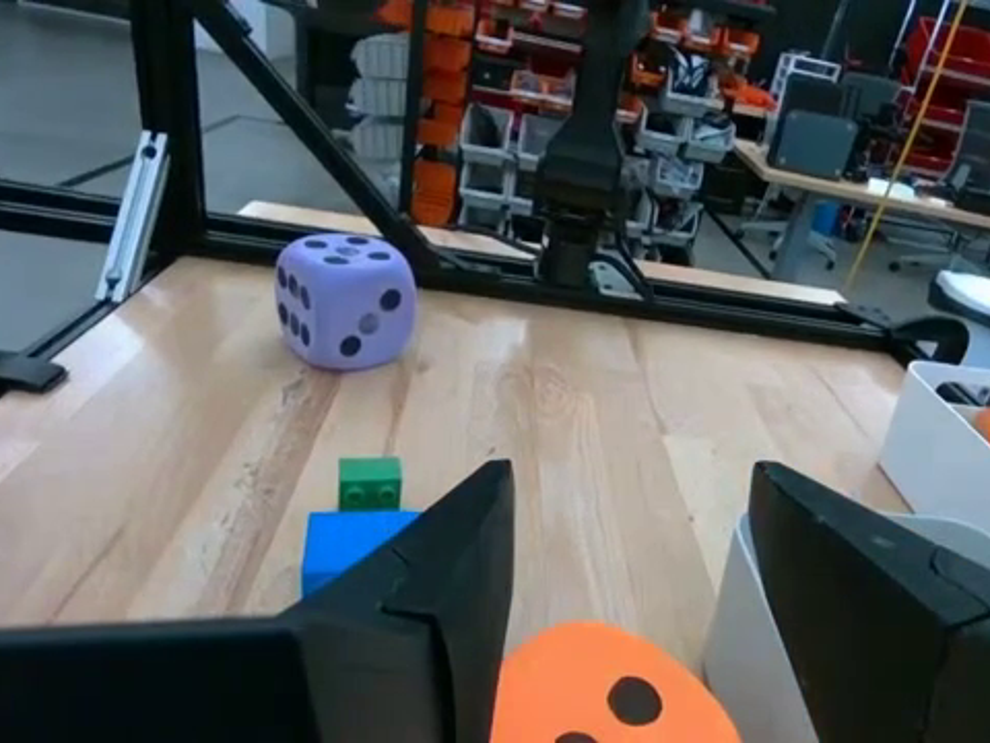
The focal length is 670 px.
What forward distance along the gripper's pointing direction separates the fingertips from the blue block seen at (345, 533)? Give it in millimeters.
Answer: 165 millimeters forward.
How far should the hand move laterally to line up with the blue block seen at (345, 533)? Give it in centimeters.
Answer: Best guess: 11.7 centimeters left.
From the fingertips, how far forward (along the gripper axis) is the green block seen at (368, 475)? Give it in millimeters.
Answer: Something like 207 millimeters.
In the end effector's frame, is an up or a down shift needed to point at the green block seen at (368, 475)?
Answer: Move the gripper down.
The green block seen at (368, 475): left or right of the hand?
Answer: left
